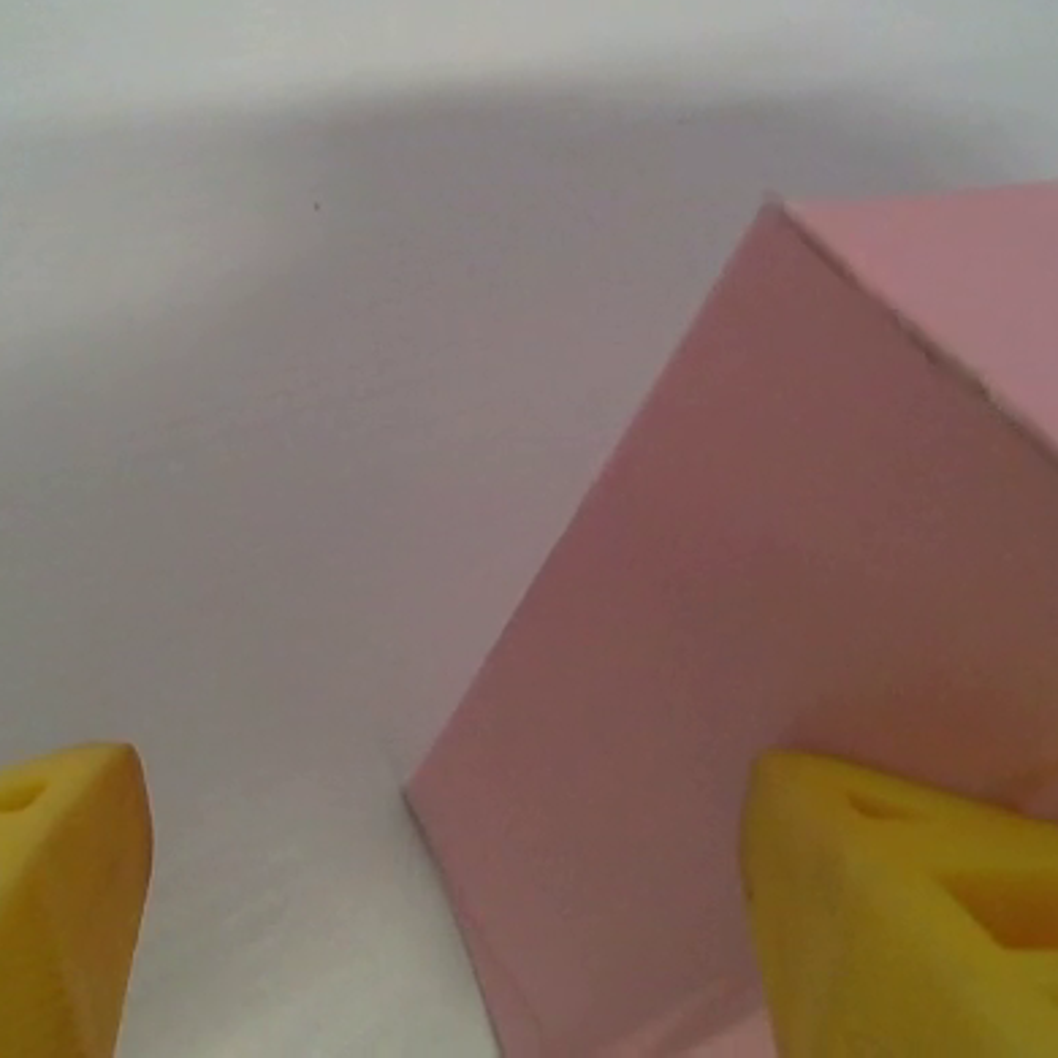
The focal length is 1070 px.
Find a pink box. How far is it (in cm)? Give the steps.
Position in the image: (926, 500)
Endpoints: (712, 294), (1028, 807)
Size in pixels = √((1028 - 712)² + (807 - 294)²) = 603 px
Actual size ≈ 4.3 cm
Distance = focal length · actual size / size in pixels = 1070 · 4.3 / 603 = 7.6 cm
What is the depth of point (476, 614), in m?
0.17
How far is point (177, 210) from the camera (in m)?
0.17
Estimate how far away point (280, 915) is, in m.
0.14
